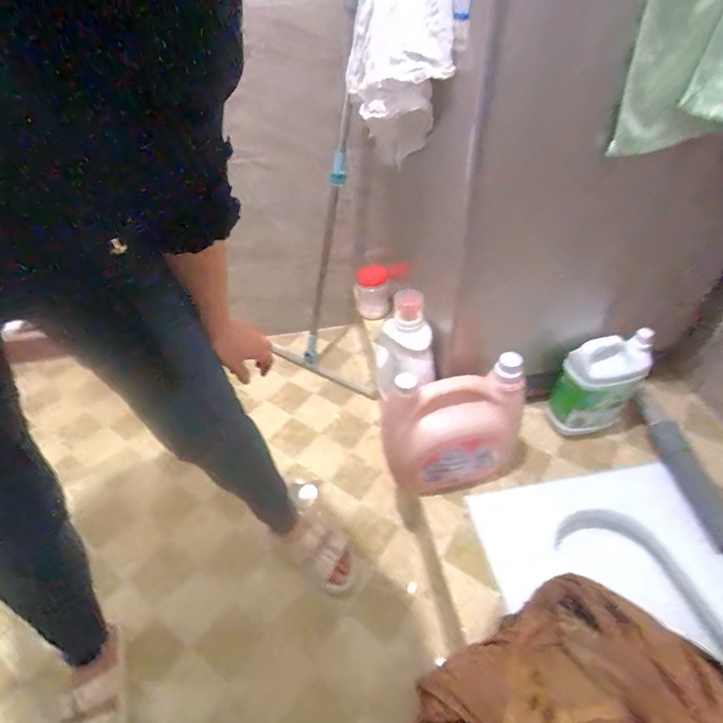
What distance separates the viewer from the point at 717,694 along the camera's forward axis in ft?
1.253

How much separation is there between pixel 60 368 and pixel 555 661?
1.310 metres

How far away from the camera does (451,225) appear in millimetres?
950

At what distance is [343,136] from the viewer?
98.5 cm

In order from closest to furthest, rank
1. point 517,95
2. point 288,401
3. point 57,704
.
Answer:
point 517,95
point 57,704
point 288,401

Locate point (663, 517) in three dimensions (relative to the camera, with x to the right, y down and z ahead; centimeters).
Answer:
(54.9, 28.4, 74.8)

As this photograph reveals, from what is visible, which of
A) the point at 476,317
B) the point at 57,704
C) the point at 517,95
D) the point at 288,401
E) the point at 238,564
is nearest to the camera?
the point at 517,95

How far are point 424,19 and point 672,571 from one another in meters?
0.930

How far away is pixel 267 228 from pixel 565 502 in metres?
1.007

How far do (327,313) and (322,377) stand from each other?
0.223m

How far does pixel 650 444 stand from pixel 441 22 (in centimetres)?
83.3

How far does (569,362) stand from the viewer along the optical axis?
32.54 inches

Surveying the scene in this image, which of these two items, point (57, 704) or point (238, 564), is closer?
point (57, 704)

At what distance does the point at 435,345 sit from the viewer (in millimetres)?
891

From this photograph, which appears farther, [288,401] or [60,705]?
[288,401]

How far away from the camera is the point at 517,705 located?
39.6cm

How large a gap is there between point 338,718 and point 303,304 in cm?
95.1

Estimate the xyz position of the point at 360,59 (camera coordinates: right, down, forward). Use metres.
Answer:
(-0.002, -0.543, 0.737)

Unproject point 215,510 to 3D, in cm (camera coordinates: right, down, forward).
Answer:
(-35.3, 36.1, 99.5)

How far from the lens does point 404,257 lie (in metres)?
1.106

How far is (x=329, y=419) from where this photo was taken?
1183mm

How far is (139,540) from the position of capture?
0.939 meters

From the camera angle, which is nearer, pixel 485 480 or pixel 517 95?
pixel 517 95
